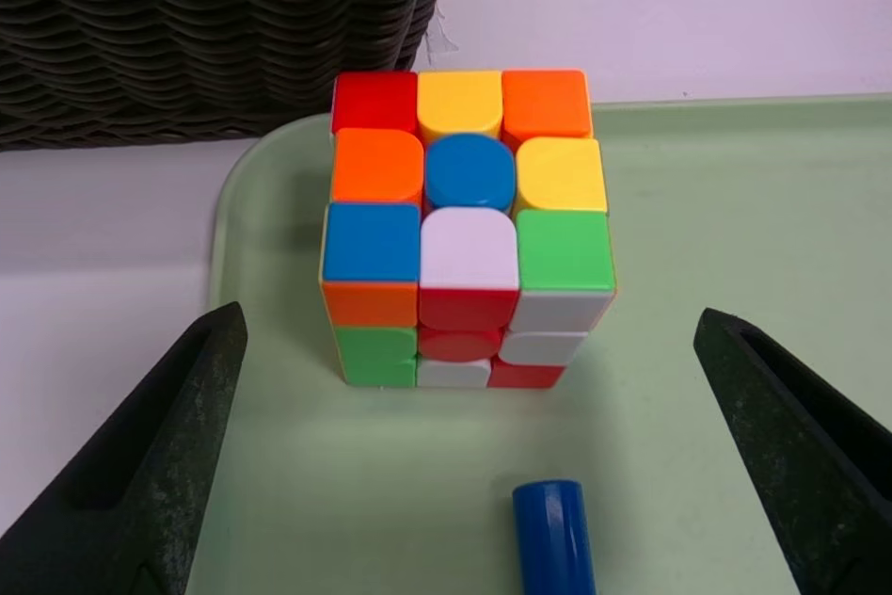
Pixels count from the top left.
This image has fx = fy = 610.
Q1. width of the multicoloured puzzle cube at pixel (466, 271) (cm)? Return JSON.
A1. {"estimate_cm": 5.5}

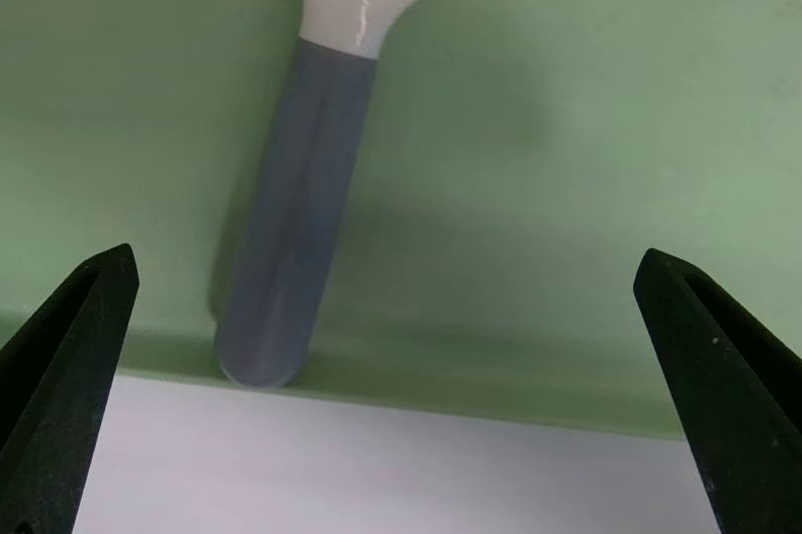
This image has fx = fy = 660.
Q2. width of the grey handle at pixel (305, 175) (cm)? Return JSON.
A2. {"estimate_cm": 2.0}

